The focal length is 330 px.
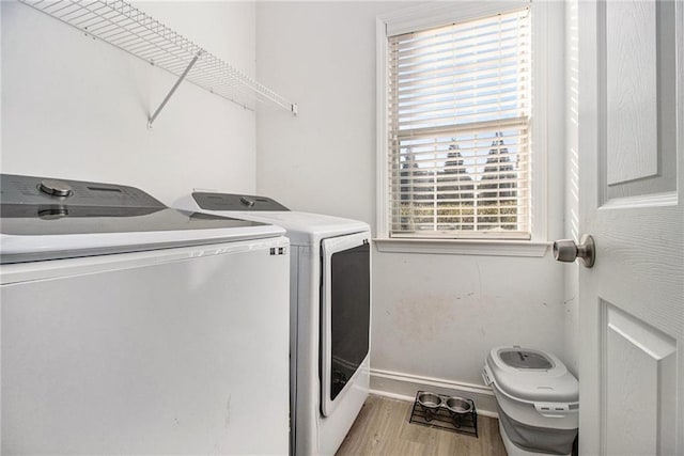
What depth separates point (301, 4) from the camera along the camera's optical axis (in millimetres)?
2180

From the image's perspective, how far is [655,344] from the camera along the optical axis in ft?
1.68

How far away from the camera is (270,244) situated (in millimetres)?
948

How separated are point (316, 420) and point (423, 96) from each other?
1.75m

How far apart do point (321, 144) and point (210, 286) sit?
1595 millimetres

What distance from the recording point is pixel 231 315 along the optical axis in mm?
790

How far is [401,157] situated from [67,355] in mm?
1821

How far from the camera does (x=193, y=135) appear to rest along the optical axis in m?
1.80

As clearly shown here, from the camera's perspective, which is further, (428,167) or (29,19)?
(428,167)

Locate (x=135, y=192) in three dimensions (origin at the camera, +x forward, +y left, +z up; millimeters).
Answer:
(1155, 722, 123)

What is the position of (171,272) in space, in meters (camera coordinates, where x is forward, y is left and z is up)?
(0.63, 0.33, -0.09)

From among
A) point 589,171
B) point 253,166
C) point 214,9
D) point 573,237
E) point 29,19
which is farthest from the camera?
point 253,166

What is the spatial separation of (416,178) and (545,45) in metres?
0.91

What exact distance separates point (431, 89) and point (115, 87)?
62.2 inches

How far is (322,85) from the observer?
7.05 ft

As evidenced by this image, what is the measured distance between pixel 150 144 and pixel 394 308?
5.14 ft

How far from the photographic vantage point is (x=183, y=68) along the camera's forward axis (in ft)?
5.43

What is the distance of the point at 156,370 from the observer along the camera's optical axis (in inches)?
23.8

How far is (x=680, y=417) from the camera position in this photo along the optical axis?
443 mm

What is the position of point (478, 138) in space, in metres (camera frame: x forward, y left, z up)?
(1.85, -0.76, 0.50)

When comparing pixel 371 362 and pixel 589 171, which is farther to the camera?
pixel 371 362

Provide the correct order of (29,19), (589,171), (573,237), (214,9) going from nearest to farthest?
(589,171) < (29,19) < (573,237) < (214,9)

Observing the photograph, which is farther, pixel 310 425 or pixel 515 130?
pixel 515 130
